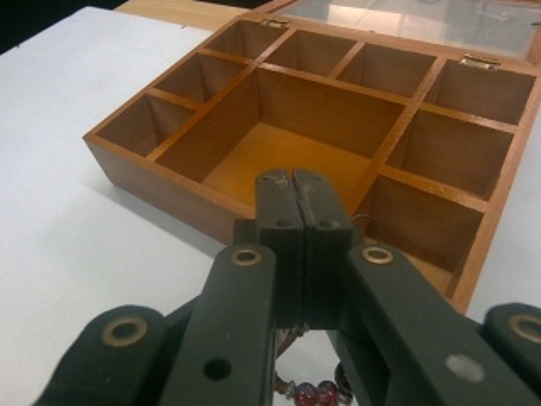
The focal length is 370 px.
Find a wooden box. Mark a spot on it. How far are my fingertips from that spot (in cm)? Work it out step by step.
Where the fingertips would meet: pixel (292, 224), depth ≈ 11.2 cm
Wooden box: pixel (386, 110), depth ≈ 24.9 cm
Ahead = object depth - fingertip depth = 24.9 - 11.2 = 13.7 cm
Right of the fingertips ≈ 7.5 cm
Down from the fingertips ≈ -6.9 cm
Total distance = sqrt(ahead^2 + right^2 + down^2) = sqrt(13.7^2 + 7.5^2 + (-6.9)^2) = 17.1 cm
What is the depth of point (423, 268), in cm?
22.0
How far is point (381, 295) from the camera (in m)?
0.063
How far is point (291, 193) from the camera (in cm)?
10.1
